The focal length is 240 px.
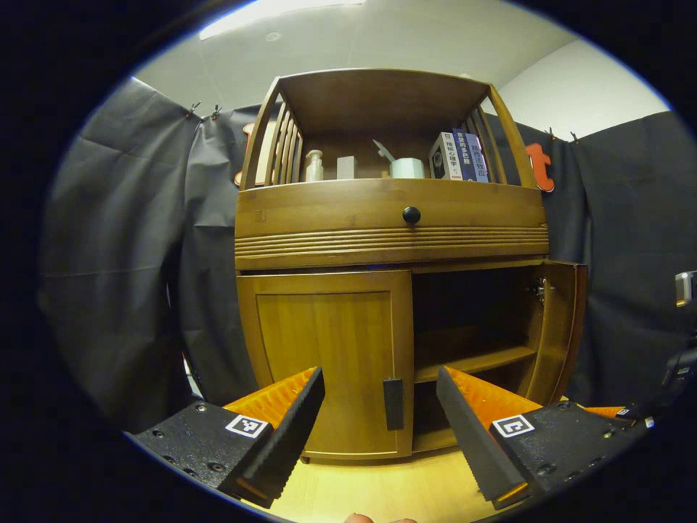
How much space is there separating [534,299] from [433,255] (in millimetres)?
284

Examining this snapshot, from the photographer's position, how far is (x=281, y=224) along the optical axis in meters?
0.364

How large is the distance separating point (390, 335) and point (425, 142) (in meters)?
0.783

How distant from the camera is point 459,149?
1.802 feet

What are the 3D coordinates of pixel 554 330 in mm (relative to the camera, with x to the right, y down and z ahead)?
(401, 157, 306)

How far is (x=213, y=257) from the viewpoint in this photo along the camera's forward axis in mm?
762

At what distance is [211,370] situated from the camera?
2.271ft

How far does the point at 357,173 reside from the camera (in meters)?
0.746

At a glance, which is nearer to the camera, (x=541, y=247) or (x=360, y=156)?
(x=541, y=247)

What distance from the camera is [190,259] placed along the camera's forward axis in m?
0.698

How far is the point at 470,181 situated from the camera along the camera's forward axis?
35.5 centimetres

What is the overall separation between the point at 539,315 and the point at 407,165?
19.57 inches

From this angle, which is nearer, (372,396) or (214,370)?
(372,396)

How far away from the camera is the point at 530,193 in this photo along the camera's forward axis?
13.75 inches

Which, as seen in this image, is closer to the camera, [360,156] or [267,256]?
[267,256]

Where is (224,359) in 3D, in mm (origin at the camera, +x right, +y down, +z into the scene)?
(-499, 423, 742)

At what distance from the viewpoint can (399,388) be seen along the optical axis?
1.126 feet

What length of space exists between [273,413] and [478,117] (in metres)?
0.876

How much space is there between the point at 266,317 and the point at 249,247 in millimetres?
135

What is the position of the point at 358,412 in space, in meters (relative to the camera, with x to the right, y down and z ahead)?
(0.007, 0.339, 0.370)

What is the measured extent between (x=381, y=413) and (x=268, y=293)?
34.2 centimetres
